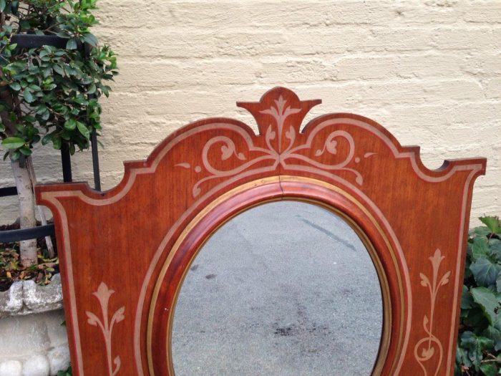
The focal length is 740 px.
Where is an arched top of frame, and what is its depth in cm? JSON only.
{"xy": [278, 147], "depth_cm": 105.8}
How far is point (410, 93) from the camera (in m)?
1.476
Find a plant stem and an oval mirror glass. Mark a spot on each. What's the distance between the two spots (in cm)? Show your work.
Plant stem: at (25, 211), depth ≈ 115.4 cm
Oval mirror glass: at (279, 299), depth ≈ 117.3 cm
Gap across the image ≈ 41.9 cm
Depth gap = 117.3 − 115.4 = 1.9 cm
Distance = √(gap across the image² + depth gap²) = √(41.9² + 1.9²) = 41.9 cm
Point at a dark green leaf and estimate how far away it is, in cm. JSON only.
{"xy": [488, 304], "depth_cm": 136.0}
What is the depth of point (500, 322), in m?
1.382
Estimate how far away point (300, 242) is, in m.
1.189
